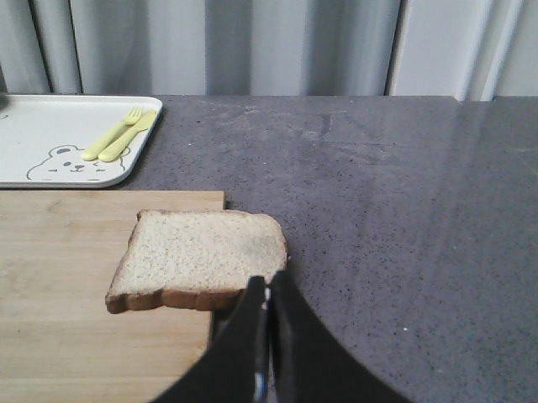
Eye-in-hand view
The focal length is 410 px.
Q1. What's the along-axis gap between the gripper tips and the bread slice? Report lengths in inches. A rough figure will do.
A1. 8

